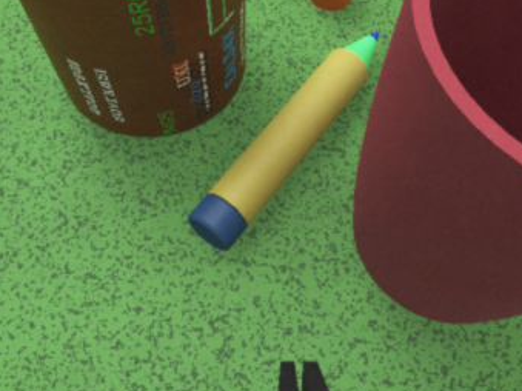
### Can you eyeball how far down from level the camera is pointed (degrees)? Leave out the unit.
64

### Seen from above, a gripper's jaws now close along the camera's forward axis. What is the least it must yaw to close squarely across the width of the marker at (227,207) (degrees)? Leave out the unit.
53

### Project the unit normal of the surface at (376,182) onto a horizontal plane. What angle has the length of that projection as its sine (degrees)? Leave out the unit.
87

